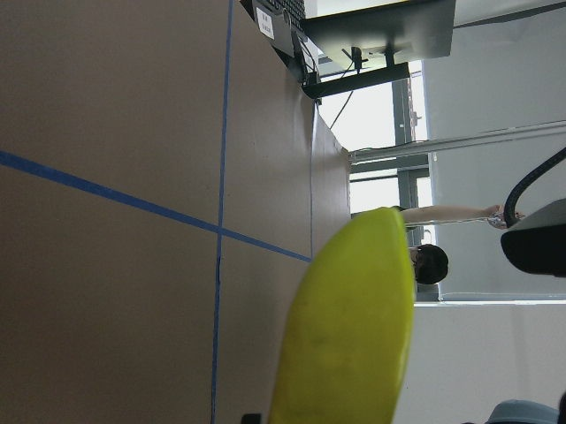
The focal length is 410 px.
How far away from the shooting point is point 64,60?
35.7cm

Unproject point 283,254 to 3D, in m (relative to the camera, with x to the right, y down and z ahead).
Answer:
(0.001, 0.079, 0.786)

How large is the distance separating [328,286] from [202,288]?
0.411m

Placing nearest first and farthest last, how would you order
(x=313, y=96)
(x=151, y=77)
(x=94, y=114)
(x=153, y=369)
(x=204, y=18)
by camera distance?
(x=94, y=114) → (x=153, y=369) → (x=151, y=77) → (x=204, y=18) → (x=313, y=96)

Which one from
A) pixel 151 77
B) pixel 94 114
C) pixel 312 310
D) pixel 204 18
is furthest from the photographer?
pixel 204 18

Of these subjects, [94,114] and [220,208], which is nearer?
[94,114]

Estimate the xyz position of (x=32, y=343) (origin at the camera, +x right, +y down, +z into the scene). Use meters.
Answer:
(-0.190, 0.098, 0.310)

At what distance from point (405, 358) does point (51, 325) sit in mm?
300

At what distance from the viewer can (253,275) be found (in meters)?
0.661

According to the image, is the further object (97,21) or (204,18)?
(204,18)

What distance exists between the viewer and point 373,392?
0.129 metres

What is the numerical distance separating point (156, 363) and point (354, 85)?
913 mm

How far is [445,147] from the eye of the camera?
1269 millimetres

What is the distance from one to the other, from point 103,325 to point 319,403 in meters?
0.302

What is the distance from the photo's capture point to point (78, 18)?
1.228 ft

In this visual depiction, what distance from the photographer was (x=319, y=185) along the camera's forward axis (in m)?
1.041

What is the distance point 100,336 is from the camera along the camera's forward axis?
370 millimetres

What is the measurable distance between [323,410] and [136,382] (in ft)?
1.099

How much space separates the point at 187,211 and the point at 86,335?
19.4cm

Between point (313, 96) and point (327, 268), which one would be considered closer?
point (327, 268)

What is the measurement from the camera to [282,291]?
2.519 ft

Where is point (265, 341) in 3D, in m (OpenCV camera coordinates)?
(-0.029, 0.213, 0.684)

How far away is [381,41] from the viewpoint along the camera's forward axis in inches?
40.06
